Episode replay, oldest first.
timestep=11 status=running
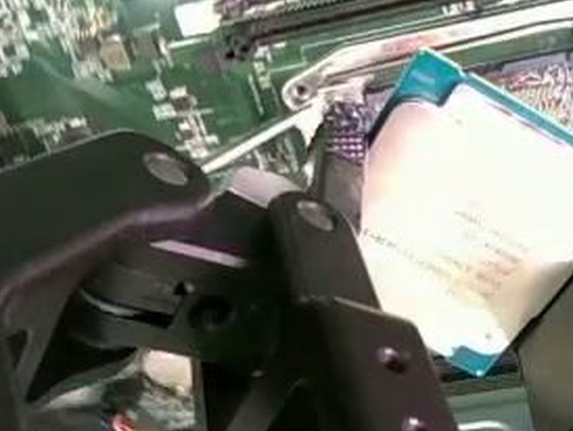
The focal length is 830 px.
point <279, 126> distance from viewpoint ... 23 cm
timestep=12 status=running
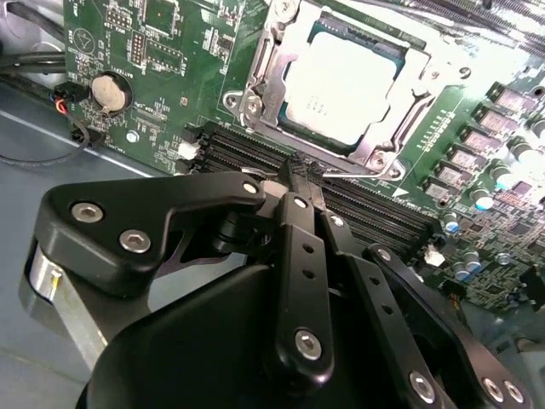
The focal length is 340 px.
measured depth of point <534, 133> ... 15 cm
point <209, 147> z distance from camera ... 19 cm
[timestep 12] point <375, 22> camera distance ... 14 cm
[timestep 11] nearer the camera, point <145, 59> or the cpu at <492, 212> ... The cpu at <492, 212>
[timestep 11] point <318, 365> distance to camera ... 8 cm
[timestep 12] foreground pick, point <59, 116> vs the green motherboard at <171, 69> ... The green motherboard at <171, 69>
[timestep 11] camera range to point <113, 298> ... 10 cm
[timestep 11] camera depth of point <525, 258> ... 14 cm
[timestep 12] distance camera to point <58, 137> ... 21 cm
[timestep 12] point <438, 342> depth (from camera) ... 9 cm
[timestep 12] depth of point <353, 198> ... 19 cm
